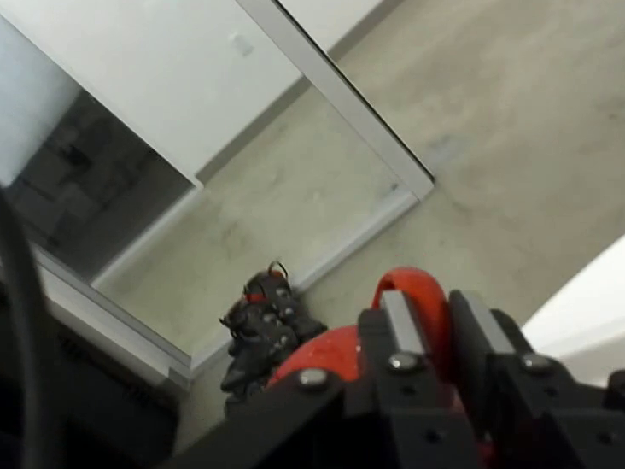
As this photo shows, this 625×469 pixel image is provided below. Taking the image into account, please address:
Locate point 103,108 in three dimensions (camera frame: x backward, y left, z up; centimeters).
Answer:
(-340.6, 112.3, 67.8)

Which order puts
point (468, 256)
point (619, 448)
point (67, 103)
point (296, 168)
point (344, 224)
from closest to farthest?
1. point (619, 448)
2. point (468, 256)
3. point (344, 224)
4. point (296, 168)
5. point (67, 103)

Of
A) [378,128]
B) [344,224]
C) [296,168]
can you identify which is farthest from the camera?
[296,168]

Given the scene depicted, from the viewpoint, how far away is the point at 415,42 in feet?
10.14

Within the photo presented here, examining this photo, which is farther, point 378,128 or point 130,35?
point 130,35

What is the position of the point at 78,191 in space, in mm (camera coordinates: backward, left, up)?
(-3607, 1344, 243)

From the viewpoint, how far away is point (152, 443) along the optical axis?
6.786ft

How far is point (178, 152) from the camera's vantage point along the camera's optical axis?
3559 millimetres

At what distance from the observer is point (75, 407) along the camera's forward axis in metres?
1.95

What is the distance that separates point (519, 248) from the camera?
164.7 cm

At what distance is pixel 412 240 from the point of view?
2009mm

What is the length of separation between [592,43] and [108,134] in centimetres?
249.4

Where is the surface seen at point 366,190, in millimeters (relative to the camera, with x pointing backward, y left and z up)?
(-2368, -204, 163)

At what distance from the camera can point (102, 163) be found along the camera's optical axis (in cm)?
357.1

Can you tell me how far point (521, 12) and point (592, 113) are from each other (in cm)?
90.5

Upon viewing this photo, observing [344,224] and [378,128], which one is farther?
[344,224]

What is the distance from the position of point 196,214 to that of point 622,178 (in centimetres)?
247.3

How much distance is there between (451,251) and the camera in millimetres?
1838

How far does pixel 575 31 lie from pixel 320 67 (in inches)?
35.55

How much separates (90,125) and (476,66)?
2091mm

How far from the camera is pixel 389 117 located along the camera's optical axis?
2747 mm

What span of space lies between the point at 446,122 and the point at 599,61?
0.57 meters

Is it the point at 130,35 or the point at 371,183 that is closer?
the point at 371,183
